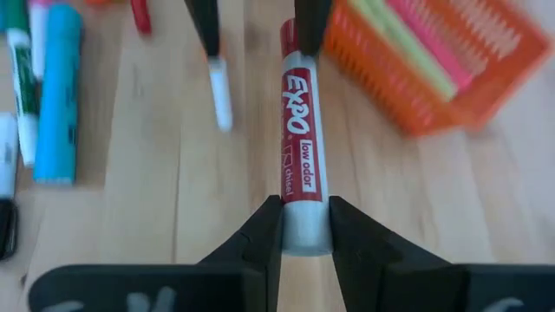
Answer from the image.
In camera terms, does the TCP go up or down to point at the red marker at column 299, row 130?

up

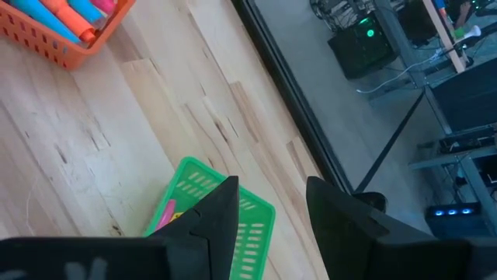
In camera terms, does the TCP go up or down to point at the green bin at column 247, row 233?

down

